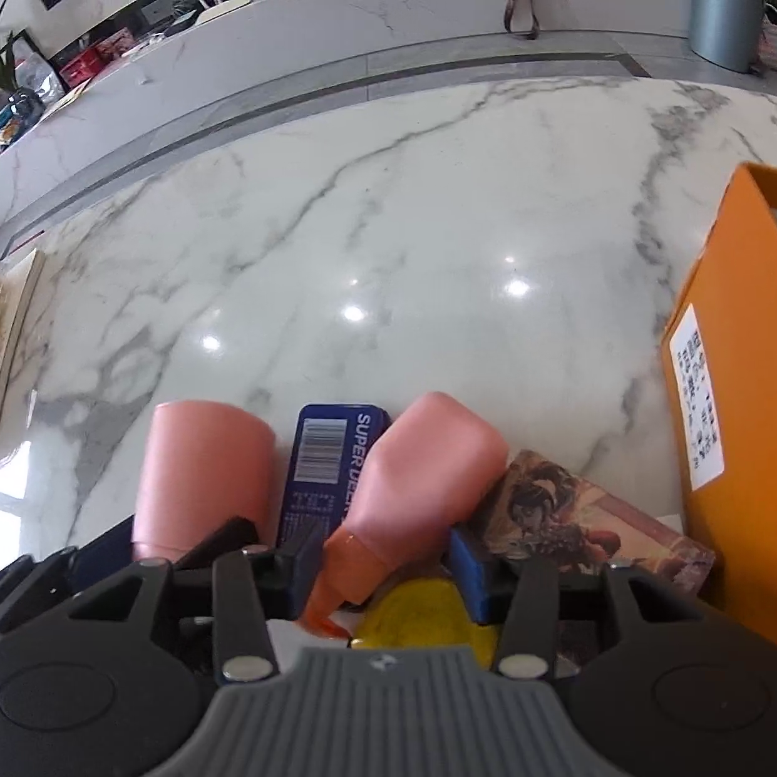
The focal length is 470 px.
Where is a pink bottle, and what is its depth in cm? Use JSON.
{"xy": [427, 473], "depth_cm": 16.1}
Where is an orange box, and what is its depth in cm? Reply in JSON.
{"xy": [775, 470], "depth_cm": 9.6}
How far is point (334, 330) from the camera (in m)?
0.245
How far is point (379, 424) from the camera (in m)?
0.205
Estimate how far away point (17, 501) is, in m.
0.266
